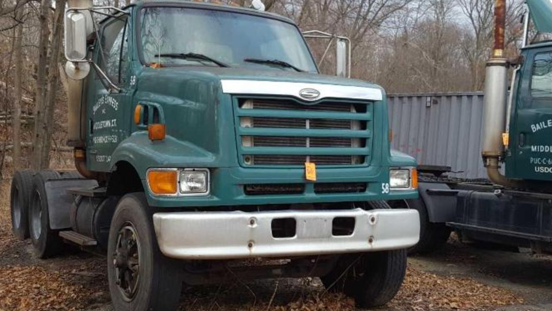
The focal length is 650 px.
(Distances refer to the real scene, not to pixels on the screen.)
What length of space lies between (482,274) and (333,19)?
69.0ft

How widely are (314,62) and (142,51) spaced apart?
5.66 ft

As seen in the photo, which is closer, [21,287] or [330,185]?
[330,185]

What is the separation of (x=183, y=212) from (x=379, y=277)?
79.3 inches

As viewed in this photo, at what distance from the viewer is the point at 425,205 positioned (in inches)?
334

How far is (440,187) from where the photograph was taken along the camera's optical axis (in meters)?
8.58

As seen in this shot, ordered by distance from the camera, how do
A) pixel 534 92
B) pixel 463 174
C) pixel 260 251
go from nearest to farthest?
pixel 260 251
pixel 534 92
pixel 463 174

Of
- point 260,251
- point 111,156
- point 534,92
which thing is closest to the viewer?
point 260,251

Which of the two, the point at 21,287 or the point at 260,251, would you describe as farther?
the point at 21,287

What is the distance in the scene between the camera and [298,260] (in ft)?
17.9

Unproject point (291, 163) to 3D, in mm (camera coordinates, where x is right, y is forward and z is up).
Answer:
(113, 4890, -58)

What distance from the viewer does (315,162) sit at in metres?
5.00

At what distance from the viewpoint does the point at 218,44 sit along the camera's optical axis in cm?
588

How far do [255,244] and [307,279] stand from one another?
7.39 feet

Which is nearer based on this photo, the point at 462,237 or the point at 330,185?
the point at 330,185

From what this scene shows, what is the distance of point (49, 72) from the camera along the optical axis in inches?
483

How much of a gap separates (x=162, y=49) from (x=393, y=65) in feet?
118

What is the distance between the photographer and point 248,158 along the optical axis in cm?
474

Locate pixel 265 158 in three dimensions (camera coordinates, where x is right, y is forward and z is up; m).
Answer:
(-0.08, 4.81, -0.02)

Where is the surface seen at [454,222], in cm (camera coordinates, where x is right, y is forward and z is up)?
(223, 840, -83)

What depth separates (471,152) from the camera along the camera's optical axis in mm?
10020

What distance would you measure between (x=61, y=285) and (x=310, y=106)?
326 cm

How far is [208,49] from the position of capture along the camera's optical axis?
580 cm
